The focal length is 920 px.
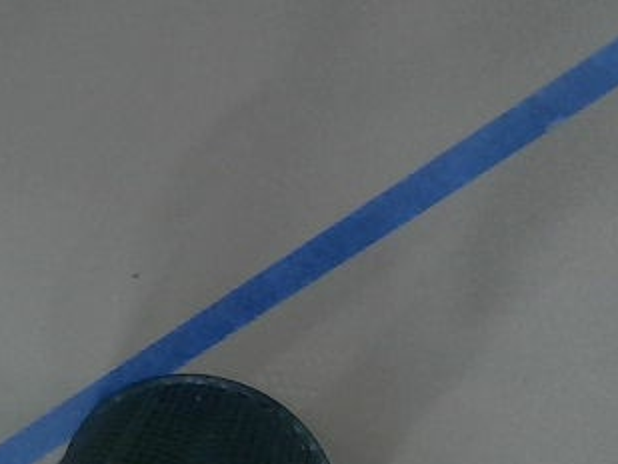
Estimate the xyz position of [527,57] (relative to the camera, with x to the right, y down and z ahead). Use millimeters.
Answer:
(53, -43, 236)

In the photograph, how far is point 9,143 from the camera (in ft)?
0.806

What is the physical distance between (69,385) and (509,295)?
12.4 centimetres

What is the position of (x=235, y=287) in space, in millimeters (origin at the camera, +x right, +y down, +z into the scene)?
(-20, 15, 249)

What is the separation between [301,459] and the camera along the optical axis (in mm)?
239

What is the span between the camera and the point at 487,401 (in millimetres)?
250

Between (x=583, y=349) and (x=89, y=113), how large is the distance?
0.473ft

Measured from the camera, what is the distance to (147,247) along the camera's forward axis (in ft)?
0.815

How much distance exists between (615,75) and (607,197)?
0.030 meters

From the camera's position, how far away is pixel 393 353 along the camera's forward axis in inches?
9.84

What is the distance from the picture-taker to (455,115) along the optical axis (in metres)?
0.239

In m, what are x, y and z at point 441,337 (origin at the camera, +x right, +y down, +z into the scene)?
(0.035, 0.028, 0.248)

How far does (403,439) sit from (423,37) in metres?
0.107

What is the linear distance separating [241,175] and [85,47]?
0.172 feet

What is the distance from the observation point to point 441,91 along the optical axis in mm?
238

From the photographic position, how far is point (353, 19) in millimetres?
236

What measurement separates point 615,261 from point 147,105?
0.417 feet

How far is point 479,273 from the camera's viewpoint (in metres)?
0.245
